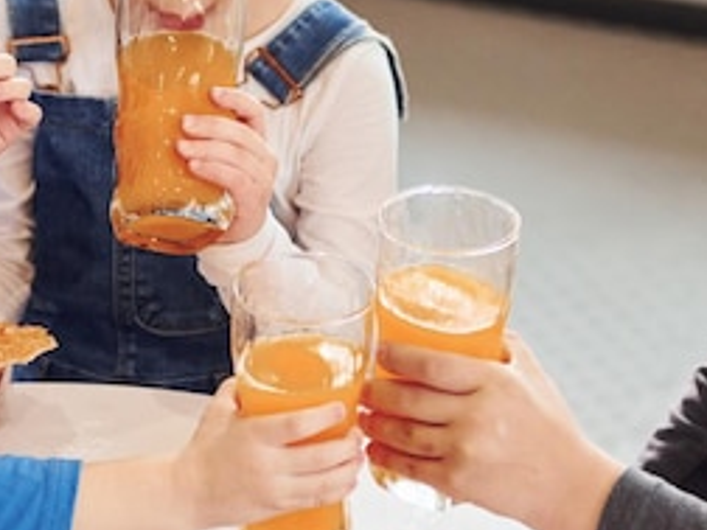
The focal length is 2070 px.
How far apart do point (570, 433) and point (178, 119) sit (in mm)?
401

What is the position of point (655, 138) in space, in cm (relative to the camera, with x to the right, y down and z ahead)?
(55, -23, 383)

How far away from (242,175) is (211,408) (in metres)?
0.26

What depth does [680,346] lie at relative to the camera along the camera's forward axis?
3259 millimetres

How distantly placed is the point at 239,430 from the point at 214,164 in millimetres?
292

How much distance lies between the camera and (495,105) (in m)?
3.88

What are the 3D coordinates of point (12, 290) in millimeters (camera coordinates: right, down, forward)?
(-321, 24, 1944)

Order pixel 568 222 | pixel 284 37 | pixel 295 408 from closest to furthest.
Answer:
pixel 295 408 < pixel 284 37 < pixel 568 222

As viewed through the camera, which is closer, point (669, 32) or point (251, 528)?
point (251, 528)

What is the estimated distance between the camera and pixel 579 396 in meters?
3.12

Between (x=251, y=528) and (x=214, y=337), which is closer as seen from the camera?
(x=251, y=528)

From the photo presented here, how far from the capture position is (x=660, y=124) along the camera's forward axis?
388cm

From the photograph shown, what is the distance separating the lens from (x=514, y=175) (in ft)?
12.0

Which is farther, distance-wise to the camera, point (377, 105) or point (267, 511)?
point (377, 105)

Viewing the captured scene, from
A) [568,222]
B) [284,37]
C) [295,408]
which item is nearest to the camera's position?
[295,408]

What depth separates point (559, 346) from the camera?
10.6ft

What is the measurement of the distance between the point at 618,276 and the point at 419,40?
856 mm

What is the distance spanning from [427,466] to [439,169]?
2.23 meters

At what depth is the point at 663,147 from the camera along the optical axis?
3.80 metres

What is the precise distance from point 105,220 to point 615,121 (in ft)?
6.78

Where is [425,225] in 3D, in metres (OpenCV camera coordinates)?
(0.05, -0.03, 1.51)

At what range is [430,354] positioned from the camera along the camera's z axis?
1.40m

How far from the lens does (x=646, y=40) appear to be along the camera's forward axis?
13.6ft
